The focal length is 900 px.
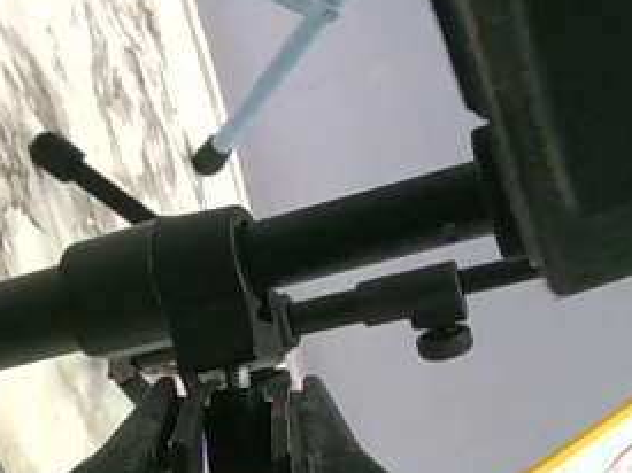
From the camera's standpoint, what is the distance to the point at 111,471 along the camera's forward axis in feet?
0.323

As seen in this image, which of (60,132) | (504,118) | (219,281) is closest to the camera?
(504,118)

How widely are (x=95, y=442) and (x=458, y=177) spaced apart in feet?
0.874

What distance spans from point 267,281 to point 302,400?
1.07 inches

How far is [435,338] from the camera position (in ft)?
1.151

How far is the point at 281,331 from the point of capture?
6.30 inches

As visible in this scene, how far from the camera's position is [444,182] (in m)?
0.150

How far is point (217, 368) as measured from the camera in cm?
14.4

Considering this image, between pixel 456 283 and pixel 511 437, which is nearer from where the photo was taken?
pixel 456 283

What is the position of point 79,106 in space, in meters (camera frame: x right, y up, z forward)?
(-0.115, 0.063, 0.436)

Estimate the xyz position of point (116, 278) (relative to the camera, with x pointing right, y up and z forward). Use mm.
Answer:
(-33, -7, 145)

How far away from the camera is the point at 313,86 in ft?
2.194

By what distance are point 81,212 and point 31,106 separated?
0.053 metres

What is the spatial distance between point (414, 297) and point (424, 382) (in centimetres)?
34.8

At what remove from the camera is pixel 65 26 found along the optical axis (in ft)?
1.461

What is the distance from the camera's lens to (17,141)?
14.66 inches

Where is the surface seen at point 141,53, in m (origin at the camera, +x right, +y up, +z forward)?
(-0.104, 0.108, 0.534)

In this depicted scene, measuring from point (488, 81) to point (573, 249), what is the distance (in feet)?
0.075

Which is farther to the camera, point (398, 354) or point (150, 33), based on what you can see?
point (398, 354)

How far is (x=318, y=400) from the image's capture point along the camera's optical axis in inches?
5.12

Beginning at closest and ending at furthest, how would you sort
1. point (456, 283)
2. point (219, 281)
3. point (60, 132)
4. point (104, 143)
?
point (219, 281), point (456, 283), point (60, 132), point (104, 143)

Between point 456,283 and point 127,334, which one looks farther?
point 456,283

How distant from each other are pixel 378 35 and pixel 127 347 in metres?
0.534
